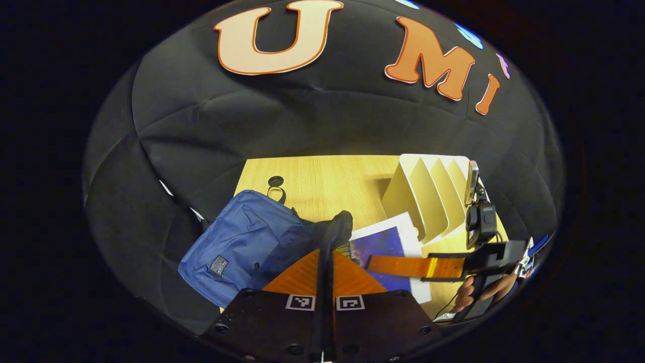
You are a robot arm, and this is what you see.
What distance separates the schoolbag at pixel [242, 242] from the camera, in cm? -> Around 29.4 centimeters
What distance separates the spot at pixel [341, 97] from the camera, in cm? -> Around 40.1 centimeters
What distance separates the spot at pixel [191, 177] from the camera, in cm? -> Around 49.4 centimeters
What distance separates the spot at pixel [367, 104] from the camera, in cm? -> Around 42.3 centimeters
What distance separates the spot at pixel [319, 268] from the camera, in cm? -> Around 10.4 centimeters
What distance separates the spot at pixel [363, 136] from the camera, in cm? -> Around 55.1 centimeters
